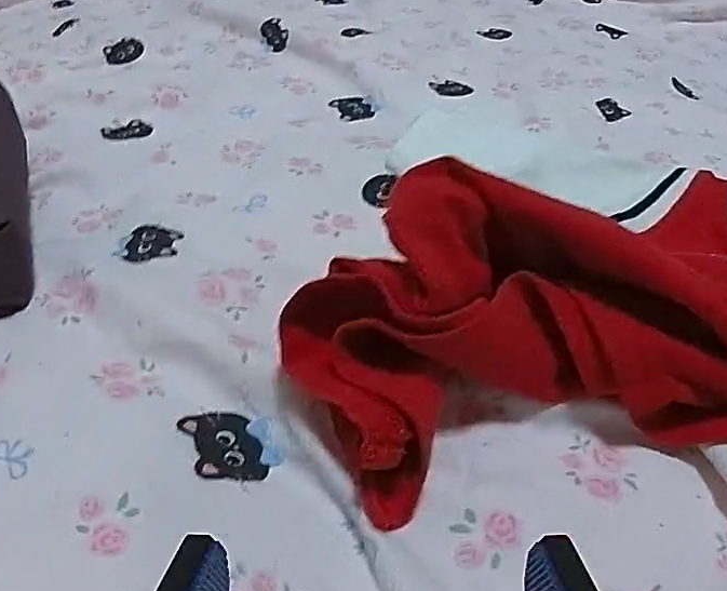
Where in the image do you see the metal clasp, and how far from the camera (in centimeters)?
There isn't a metal clasp in this view.

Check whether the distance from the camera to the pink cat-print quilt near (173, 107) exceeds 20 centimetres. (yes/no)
Yes.

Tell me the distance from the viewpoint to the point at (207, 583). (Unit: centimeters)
10.5 centimetres.

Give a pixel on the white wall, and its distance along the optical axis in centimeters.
I'd need a view that shows the white wall, and this one doesn't.

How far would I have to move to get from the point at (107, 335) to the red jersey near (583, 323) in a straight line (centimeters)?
16.8 centimetres.

